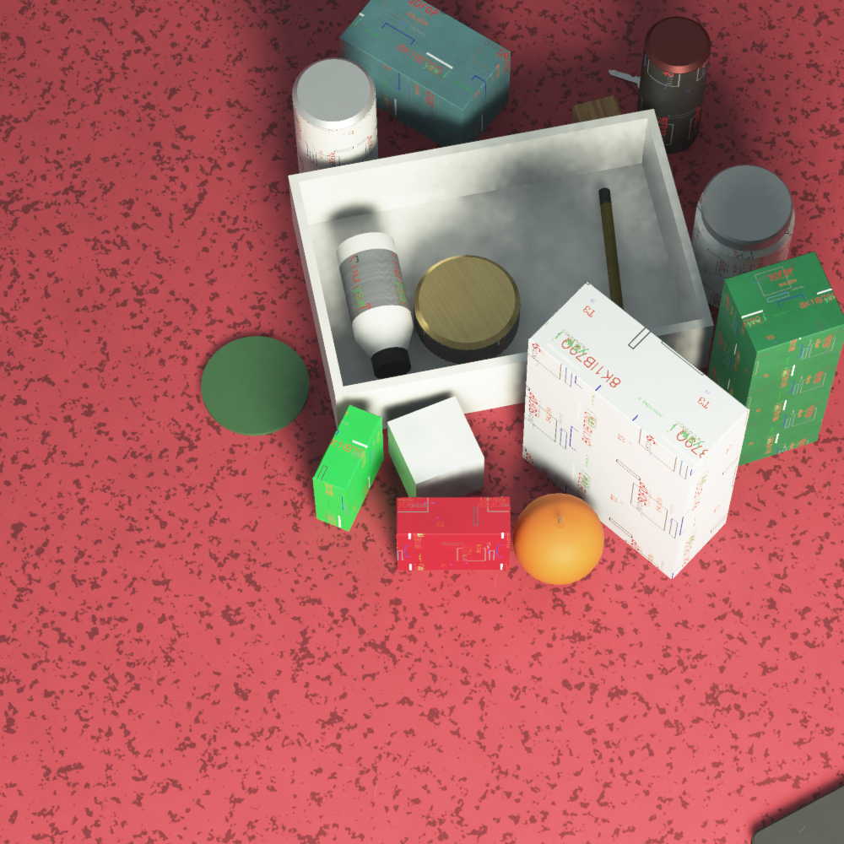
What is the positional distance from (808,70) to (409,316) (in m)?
0.419

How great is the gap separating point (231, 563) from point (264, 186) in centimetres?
33.7

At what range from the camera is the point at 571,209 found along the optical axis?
245.0cm

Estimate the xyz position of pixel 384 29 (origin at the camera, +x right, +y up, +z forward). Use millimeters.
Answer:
(-31, 321, 2438)

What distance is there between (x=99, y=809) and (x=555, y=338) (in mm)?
493

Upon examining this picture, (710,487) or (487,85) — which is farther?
(487,85)

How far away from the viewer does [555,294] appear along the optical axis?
2.417 m

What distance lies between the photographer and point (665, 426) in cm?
214.0

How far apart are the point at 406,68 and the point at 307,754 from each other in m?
0.567

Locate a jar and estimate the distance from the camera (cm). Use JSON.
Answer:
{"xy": [741, 225], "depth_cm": 231.4}

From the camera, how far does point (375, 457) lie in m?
2.323

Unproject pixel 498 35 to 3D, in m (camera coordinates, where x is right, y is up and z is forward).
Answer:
(0.065, 0.327, 2.526)

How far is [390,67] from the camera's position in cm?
242.3

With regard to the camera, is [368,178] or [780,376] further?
[368,178]

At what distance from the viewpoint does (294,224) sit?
2.425 m

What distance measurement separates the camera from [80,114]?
2496 mm

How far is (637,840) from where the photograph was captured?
222.6 centimetres
